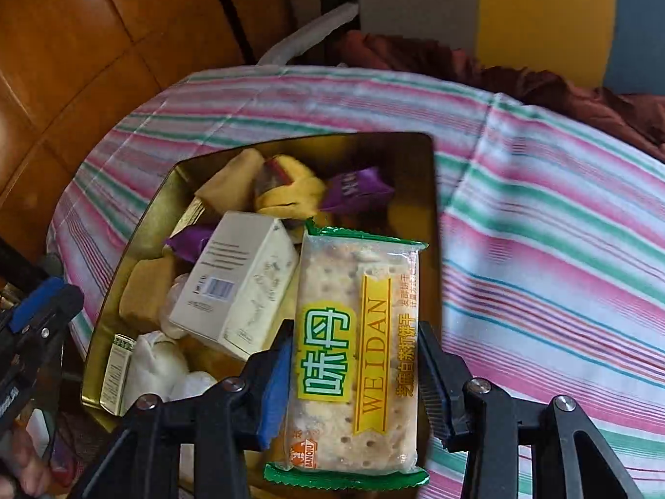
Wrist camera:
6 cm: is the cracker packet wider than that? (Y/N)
N
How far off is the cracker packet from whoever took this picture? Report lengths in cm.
10.4 cm
